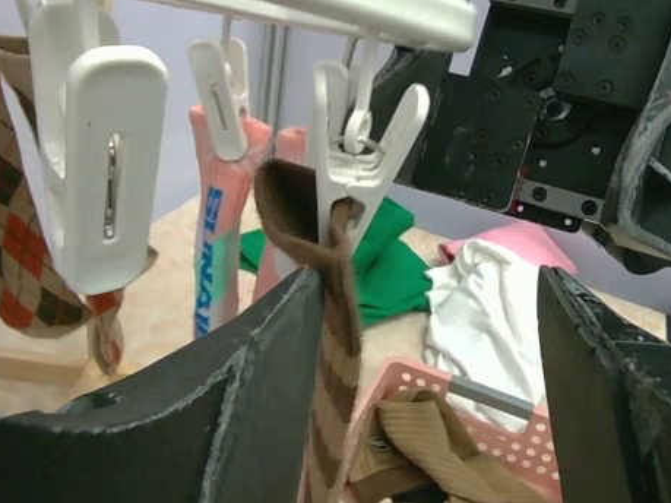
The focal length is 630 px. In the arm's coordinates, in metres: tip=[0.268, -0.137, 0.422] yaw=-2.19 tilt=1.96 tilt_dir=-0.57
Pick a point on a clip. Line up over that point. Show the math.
Clip: pixel (361, 163)
Going straight down, the gripper lands: below the image
Error right in the image: about -0.020 m
Error up in the image: about 0.036 m
Image right, in the arm's axes = (cos(yaw), sin(yaw)) = (cos(-2.19), sin(-2.19)) = (-0.580, -0.814)
Image up, in the arm's axes = (-sin(yaw), cos(yaw)) = (0.814, -0.580)
Move = error right * image right + error up * image up = -0.020 * (-0.580, -0.814) + 0.036 * (0.814, -0.580) = (0.041, -0.005) m
Target = tip + move = (0.268, -0.137) + (0.041, -0.005) = (0.309, -0.142) m
Length of the move = sqrt(0.041^2 + (-0.005)^2) = 0.041 m
Lined up before the move (within 0.02 m)? 0.041 >= 0.02, so no
